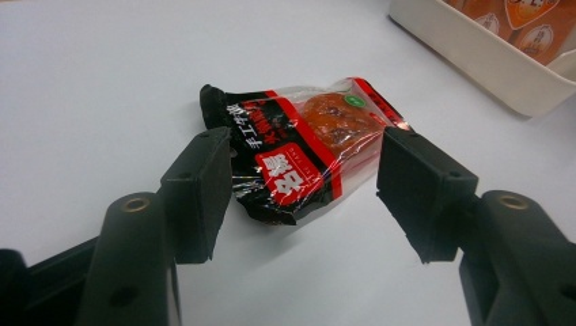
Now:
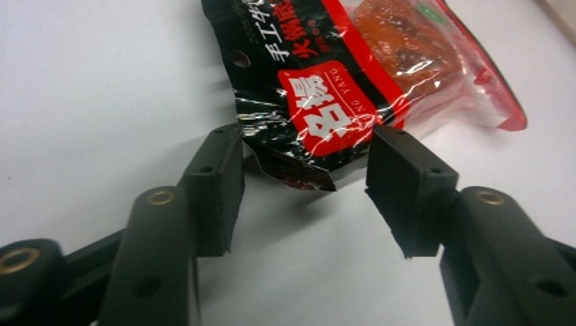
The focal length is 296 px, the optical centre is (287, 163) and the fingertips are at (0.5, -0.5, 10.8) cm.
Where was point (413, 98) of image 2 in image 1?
[342, 160]
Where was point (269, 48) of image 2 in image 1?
[248, 141]
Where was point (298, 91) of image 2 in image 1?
[269, 166]
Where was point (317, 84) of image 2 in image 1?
[281, 159]
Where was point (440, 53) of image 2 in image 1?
[362, 126]
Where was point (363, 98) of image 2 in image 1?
[310, 164]
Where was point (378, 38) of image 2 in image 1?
[318, 124]
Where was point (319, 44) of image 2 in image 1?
[281, 133]
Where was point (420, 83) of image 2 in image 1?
[347, 149]
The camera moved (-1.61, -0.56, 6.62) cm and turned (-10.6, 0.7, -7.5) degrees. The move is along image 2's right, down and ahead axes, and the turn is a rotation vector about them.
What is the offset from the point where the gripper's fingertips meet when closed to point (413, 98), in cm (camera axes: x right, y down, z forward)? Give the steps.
Same point in image 1: (342, 160)
Lens distortion: small
With the camera's turn undone = (342, 160) rotated by (10.6, -0.7, 7.5) degrees = (343, 112)
Parallax in x = 343 - 413 = -70 px
Pixels from centre = 343 - 287 = 56 px
Depth = (focal length * move right - pixels from centre * move ahead) / parallax = (296 * (-1.61) - 56 * 6.62) / (-70) = (-476.56 - 370.72) / (-70) = -847.28 / (-70) = 12.1 cm
Right of the camera = (x - centre x) * depth / focal length = (413 - 287) * 12.1 / 296 = 5.2 cm
Down from the camera = (y - centre y) * depth / focal length = (98 - 163) * 12.1 / 296 = -2.7 cm
Offset = (right, down, depth) - fingertips = (5.2, -2.7, 12.1) - (0.5, -0.5, 10.8) = (4.7, -2.2, 1.3) cm
Between the fingers? no
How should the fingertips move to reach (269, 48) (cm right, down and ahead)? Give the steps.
Same point in image 1: (248, 141)
Lens distortion: small
With the camera's turn undone = (248, 141) rotated by (10.6, -0.7, 7.5) degrees = (250, 79)
Parallax in y = 79 - 48 = 31 px
Pixels from centre = 79 - 163 = -84 px
Depth = (focal length * move down - pixels from centre * move ahead) / parallax = (296 * (-0.56) - (-84) * 6.62) / 31 = (-165.76 - (-556.08)) / 31 = 390.32 / 31 = 12.6 cm
Right of the camera = (x - centre x) * depth / focal length = (269 - 287) * 12.6 / 296 = -0.8 cm
Down from the camera = (y - centre y) * depth / focal length = (48 - 163) * 12.6 / 296 = -4.9 cm
Offset = (right, down, depth) - fingertips = (-0.8, -4.9, 12.6) - (0.5, -0.5, 10.8) = (-1.3, -4.4, 1.8) cm
Between the fingers? no
